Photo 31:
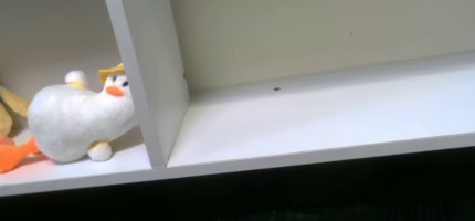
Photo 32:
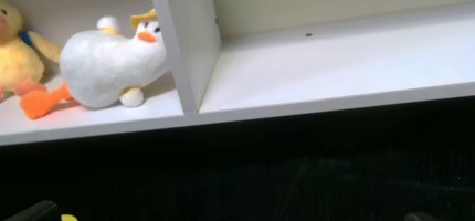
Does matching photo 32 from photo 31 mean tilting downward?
Yes
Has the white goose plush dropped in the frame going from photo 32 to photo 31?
Yes
